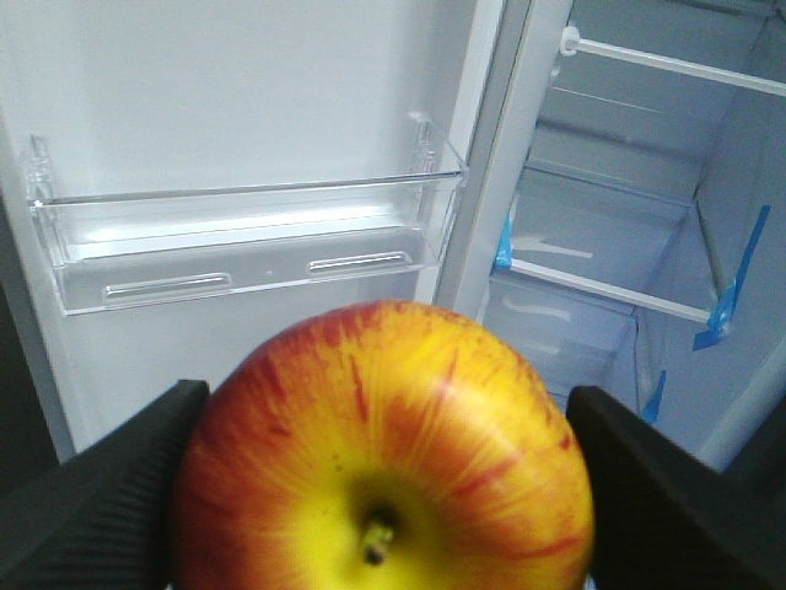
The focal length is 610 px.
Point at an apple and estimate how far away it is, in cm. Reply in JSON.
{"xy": [383, 449], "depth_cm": 8.8}
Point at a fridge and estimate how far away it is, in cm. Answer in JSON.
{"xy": [558, 171], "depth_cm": 106.1}
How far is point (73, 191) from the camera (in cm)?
39.6
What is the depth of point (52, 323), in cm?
43.6
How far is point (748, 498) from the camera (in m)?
0.079
